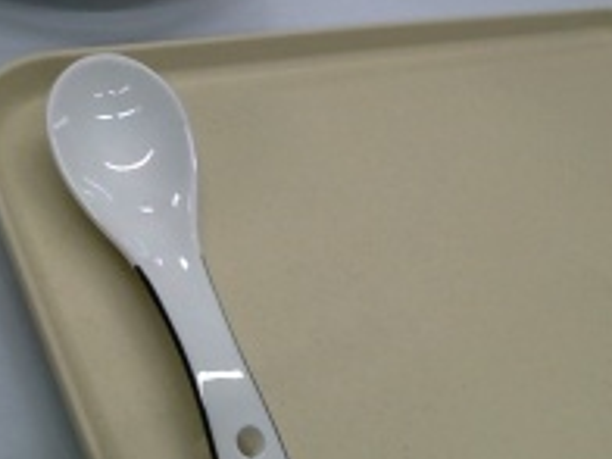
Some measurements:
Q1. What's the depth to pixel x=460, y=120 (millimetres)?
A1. 273 mm

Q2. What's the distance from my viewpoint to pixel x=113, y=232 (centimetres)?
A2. 17.0 cm

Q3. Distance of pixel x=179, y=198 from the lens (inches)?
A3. 7.2 in

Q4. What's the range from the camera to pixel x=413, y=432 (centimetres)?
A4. 17.4 cm

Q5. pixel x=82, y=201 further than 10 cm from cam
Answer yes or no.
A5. yes

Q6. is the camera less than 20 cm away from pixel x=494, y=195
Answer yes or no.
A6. no

